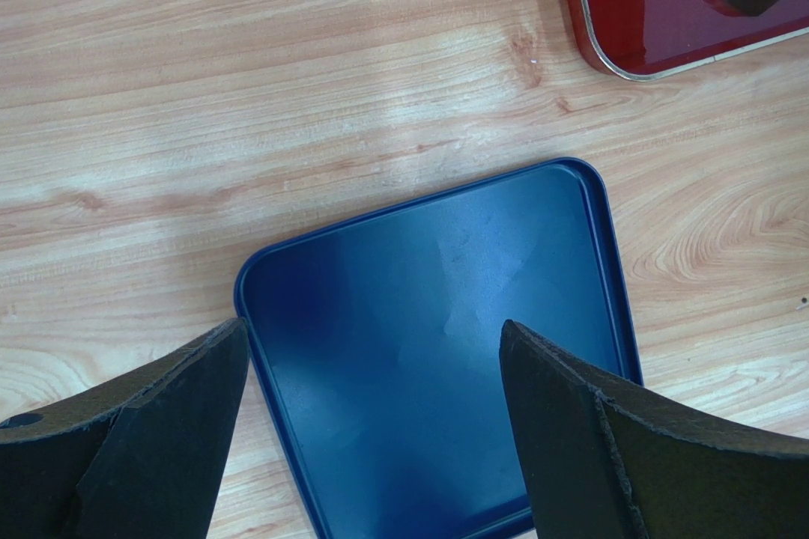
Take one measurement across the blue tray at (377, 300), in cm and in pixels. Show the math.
Actual size ≈ 19.2 cm
Edges: (275, 421), (630, 320)
Size in pixels = √((630 − 275)² + (421 − 320)²) = 369 px
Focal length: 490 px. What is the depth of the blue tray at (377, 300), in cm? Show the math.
Distance = focal length × actual size ÷ size in pixels = 490 × 19.2 ÷ 369 = 25.5 cm
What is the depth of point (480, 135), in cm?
23.5
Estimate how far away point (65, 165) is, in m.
0.20
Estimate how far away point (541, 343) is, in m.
0.12
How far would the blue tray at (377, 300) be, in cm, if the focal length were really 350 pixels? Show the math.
Distance = focal length × actual size ÷ size in pixels = 350 × 19.2 ÷ 369 = 18.2 cm
